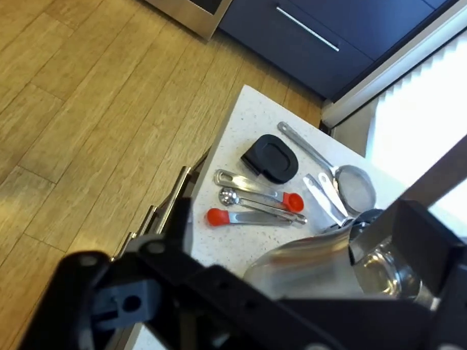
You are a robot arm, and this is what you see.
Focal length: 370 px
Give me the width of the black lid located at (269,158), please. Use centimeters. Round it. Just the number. 6
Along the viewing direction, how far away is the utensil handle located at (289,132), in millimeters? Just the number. 496
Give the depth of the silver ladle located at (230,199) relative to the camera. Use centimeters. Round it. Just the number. 41
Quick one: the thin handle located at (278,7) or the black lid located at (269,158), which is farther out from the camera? thin handle
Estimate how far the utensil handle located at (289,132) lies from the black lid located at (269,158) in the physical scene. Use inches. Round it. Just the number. 3
